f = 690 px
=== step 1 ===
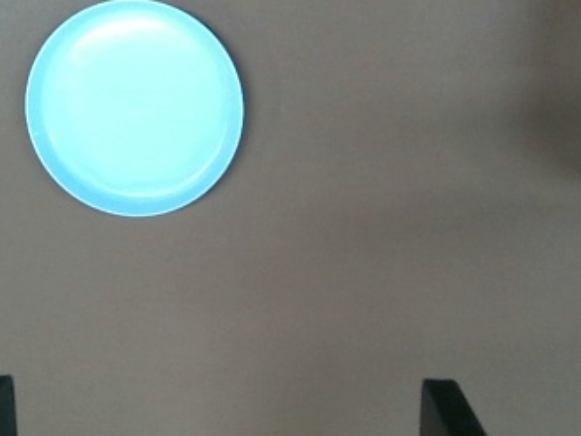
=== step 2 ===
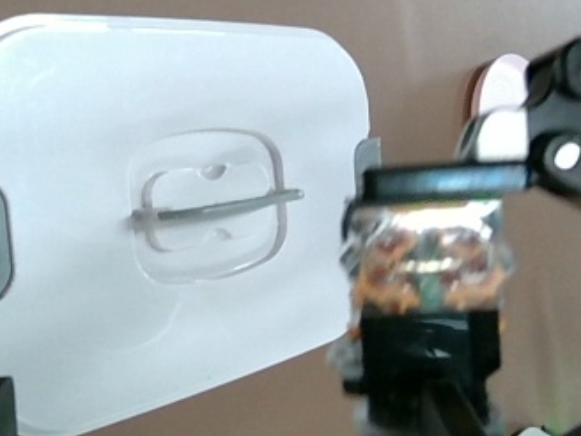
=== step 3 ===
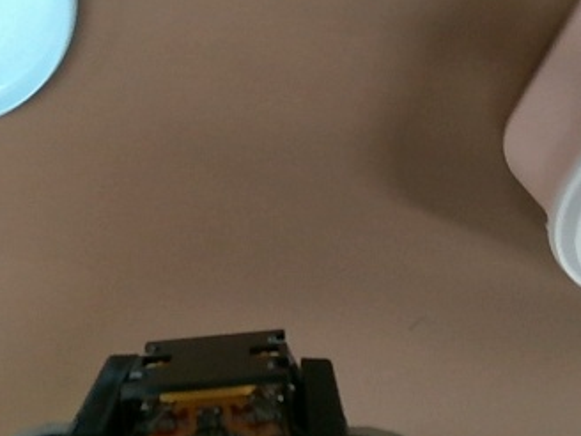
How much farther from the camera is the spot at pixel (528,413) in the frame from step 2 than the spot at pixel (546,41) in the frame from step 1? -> 44.7 cm.
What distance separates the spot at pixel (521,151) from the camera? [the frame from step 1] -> About 61.3 cm.
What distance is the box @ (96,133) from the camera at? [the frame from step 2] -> About 38.7 cm.
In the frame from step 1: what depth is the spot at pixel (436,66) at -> About 59.1 cm.
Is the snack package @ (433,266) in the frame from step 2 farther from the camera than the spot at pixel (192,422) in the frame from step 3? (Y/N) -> Y.
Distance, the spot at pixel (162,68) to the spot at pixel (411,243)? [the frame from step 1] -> About 27.2 cm.
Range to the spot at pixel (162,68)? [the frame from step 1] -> About 57.7 cm.
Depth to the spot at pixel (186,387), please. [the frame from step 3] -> About 13.4 cm.
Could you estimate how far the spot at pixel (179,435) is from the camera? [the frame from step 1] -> About 67.1 cm.
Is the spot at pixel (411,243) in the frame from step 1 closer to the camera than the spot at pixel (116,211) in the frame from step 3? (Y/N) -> N.
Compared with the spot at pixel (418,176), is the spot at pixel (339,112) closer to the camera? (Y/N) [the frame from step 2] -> N.
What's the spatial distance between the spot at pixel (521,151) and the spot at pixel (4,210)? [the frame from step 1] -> About 46.5 cm.
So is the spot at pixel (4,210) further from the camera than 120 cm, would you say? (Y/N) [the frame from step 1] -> N.
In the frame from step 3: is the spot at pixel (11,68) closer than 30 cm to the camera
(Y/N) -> N.
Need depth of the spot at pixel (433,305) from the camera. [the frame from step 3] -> About 62.9 cm.
